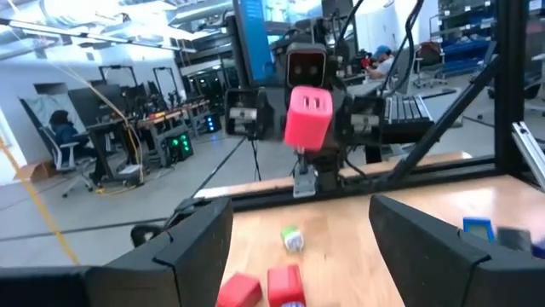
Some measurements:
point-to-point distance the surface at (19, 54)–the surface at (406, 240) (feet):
22
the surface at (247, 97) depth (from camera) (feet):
1
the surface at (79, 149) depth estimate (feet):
14
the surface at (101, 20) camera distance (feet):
16
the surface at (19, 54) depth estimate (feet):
15
